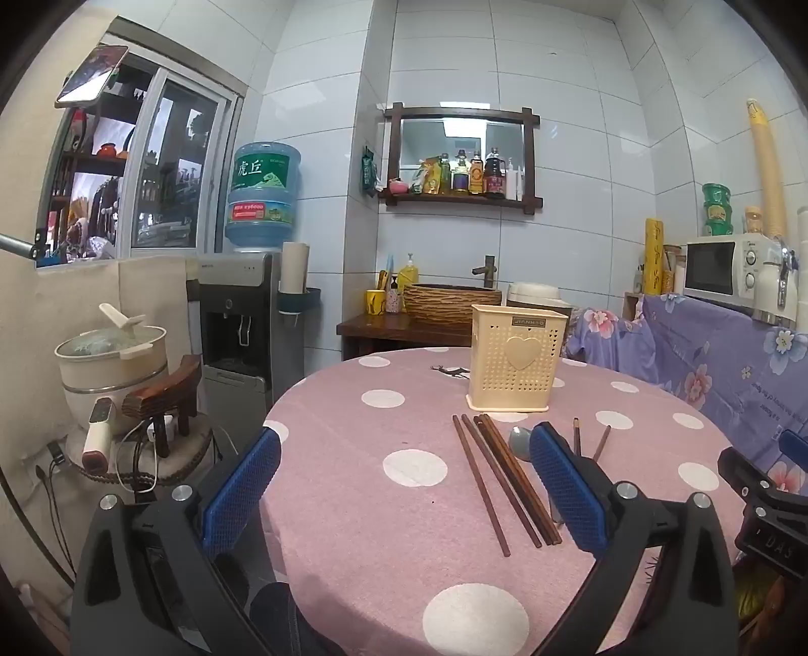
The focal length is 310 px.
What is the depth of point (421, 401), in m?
0.483
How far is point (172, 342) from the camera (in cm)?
85.1
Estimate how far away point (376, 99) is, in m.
1.161
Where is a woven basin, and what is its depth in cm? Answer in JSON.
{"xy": [430, 304], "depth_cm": 106.5}
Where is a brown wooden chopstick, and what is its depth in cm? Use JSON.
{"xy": [458, 427], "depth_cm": 39.8}
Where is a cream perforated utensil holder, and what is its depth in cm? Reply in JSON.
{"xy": [514, 342], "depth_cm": 42.6}
